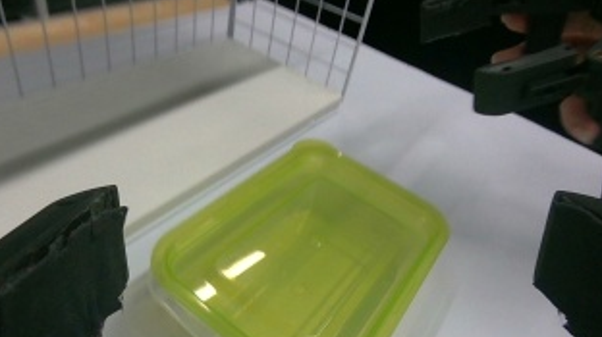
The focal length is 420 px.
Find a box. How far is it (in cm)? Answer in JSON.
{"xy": [298, 268], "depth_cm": 26.4}
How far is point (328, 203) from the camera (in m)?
0.309
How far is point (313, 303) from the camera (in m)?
0.246
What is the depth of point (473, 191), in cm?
36.5
